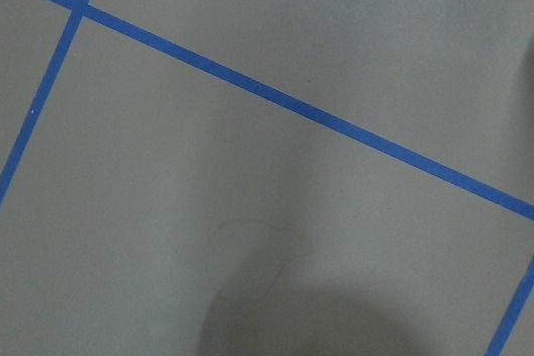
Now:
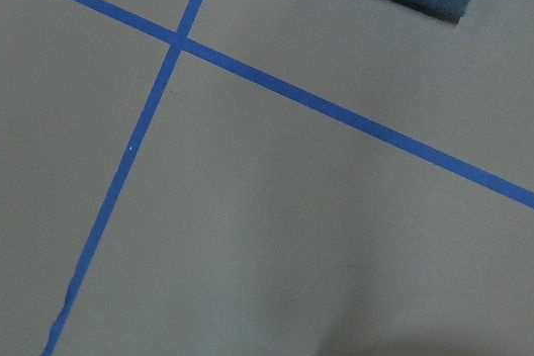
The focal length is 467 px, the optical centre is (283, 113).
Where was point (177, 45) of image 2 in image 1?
[78, 11]
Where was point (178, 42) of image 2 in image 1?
[79, 9]
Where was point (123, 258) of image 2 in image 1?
[25, 219]
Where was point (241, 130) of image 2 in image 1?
[139, 94]
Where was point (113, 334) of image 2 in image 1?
[16, 294]
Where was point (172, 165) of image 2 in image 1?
[73, 128]
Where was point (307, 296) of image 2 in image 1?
[202, 250]
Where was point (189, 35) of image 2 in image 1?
[90, 2]
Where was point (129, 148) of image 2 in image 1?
[31, 111]
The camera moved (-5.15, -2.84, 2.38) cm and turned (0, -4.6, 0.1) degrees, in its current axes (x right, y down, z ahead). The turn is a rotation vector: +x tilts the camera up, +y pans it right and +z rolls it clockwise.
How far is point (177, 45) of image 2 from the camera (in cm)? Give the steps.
Same point in image 1: (78, 11)
Lens distortion: small
Without the rotation = (78, 11) rotated by (0, 4.6, -0.1) degrees = (121, 14)
Disparity in x = 121 − 177 = -56 px
Pixels from centre = 121 − 283 = -162 px
Depth = (focal length × move right − pixels from centre × move ahead) ÷ disparity = (467 × (-5.15) − (-162) × 2.38) ÷ (-56) = (-2405.05 − (-385.56)) ÷ (-56) = -2019.49 ÷ (-56) = 36.1 cm
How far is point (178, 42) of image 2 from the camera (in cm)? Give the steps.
Same point in image 1: (79, 9)
Lens distortion: small
Without the rotation = (79, 9) rotated by (0, 4.6, -0.1) degrees = (122, 13)
Disparity in x = 122 − 178 = -56 px
Pixels from centre = 122 − 283 = -161 px
Depth = (focal length × move right − pixels from centre × move ahead) ÷ disparity = (467 × (-5.15) − (-161) × 2.38) ÷ (-56) = (-2405.05 − (-383.18)) ÷ (-56) = -2021.87 ÷ (-56) = 36.1 cm
